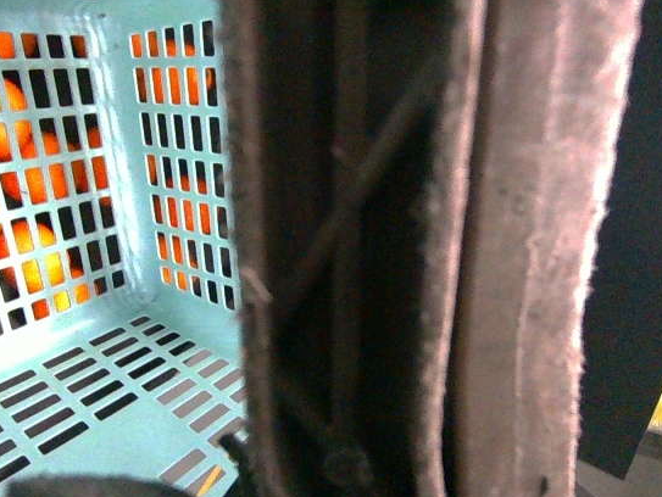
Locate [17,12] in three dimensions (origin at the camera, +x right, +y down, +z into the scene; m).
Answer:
(-0.174, -0.131, 0.266)

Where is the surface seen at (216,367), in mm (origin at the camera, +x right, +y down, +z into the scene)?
(-74, 76, 312)

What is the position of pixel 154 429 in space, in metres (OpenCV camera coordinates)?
(-0.095, 0.097, 0.259)

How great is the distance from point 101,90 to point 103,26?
0.039 m

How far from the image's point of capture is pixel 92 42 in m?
0.299

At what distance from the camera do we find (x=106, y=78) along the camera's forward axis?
30.8 cm

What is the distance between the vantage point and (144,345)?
32.9 cm

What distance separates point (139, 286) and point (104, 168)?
8.9 centimetres

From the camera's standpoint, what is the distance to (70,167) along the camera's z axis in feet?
0.999

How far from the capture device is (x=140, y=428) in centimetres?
26.0

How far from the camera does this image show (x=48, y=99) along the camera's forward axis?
0.955ft

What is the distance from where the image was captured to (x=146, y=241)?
346 mm

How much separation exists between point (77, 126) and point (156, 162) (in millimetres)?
52

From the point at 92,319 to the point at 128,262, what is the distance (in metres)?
0.047

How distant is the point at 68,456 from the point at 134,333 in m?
0.110

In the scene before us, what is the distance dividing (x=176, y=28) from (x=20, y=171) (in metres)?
0.124

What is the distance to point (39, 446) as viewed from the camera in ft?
0.810

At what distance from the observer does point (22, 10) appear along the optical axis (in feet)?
0.874
